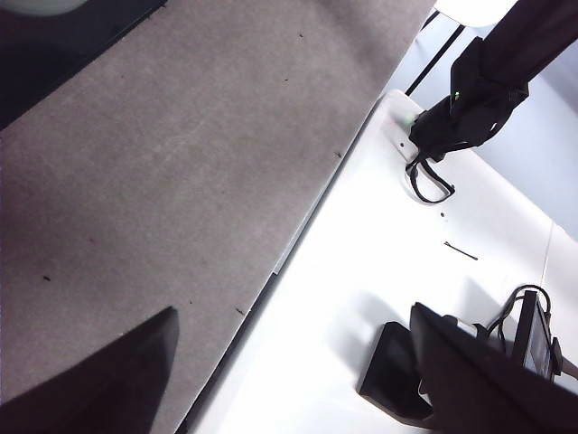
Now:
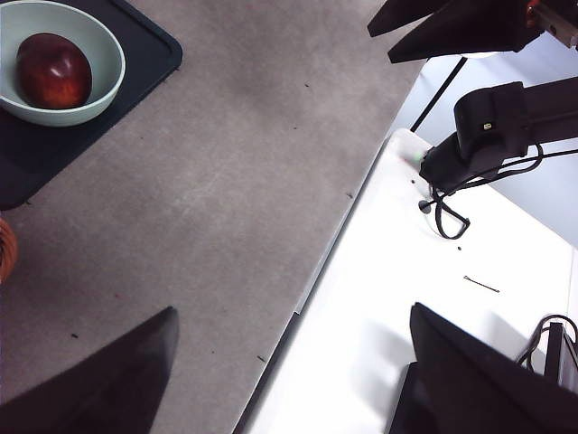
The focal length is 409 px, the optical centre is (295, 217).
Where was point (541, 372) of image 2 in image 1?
[511, 339]
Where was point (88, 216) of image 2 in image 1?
[62, 156]
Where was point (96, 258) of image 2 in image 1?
[70, 200]
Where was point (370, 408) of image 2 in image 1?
[344, 363]
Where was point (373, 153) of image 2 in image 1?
[365, 112]
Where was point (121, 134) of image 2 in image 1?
[100, 70]
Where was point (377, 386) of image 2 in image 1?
[352, 343]
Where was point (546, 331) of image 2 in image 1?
[520, 299]
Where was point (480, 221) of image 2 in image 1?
[464, 187]
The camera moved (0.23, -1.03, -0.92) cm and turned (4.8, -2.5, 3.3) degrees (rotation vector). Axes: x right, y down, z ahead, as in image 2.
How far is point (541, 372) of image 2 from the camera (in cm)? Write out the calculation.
Same point in image 1: (511, 339)
Lens distortion: small
Corrected for the turn = (511, 339) rotated by (-4.8, 2.5, -3.3) degrees = (549, 367)
Parallax in x = 549 - 541 = 8 px, too small to triangulate
Depth ≈ 50.8 cm
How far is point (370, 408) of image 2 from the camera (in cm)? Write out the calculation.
Same point in image 1: (344, 363)
Lens distortion: small
Corrected for the turn = (344, 363) rotated by (-4.8, 2.5, -3.3) degrees = (374, 400)
Parallax in y = 400 - 408 = -8 px, too small to triangulate
Depth ≈ 40.7 cm
